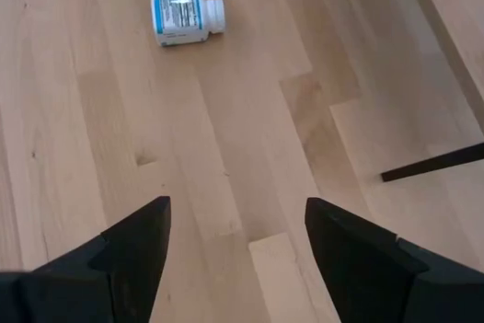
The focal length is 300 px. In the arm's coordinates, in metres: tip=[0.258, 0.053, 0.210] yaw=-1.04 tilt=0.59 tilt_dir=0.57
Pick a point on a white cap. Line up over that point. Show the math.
White cap: at (215, 5)
Going straight down, the gripper lands at: (227, 222)
Error right in the image ≈ -0.012 m
Error up in the image ≈ 0.242 m
Image right, in the arm's axes = (cos(yaw), sin(yaw)) = (cos(-1.04), sin(-1.04)) = (0.506, -0.862)
Image up, in the arm's axes = (-sin(yaw), cos(yaw)) = (0.862, 0.506)
Move = error right × image right + error up × image up = -0.012 × (0.506, -0.862) + 0.242 × (0.862, 0.506) = (0.203, 0.133) m
Goal = tip + move = (0.258, 0.053) + (0.203, 0.133) = (0.461, 0.186) m
Distance to move = √(0.203² + 0.133²) = 0.243 m
Already lined up (within 0.02 m)? 0.243 ≥ 0.02, so no
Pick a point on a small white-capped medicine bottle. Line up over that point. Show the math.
Small white-capped medicine bottle: at (189, 16)
Going straight down, the gripper lands at: (227, 222)
Error right in the image ≈ -0.042 m
Error up in the image ≈ 0.226 m
Image right, in the arm's axes = (cos(yaw), sin(yaw)) = (cos(-1.04), sin(-1.04)) = (0.506, -0.862)
Image up, in the arm's axes = (-sin(yaw), cos(yaw)) = (0.862, 0.506)
Move = error right × image right + error up × image up = -0.042 × (0.506, -0.862) + 0.226 × (0.862, 0.506) = (0.174, 0.151) m
Goal = tip + move = (0.258, 0.053) + (0.174, 0.151) = (0.432, 0.204) m
Distance to move = √(0.174² + 0.151²) = 0.230 m
Already lined up (within 0.02 m)? 0.230 ≥ 0.02, so no
